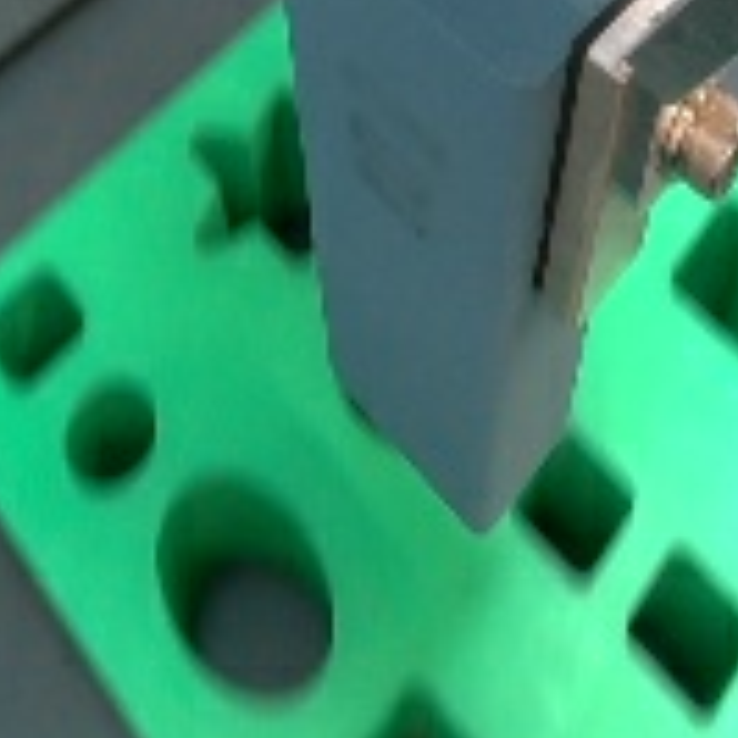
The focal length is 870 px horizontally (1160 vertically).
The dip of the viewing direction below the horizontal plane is 61°.
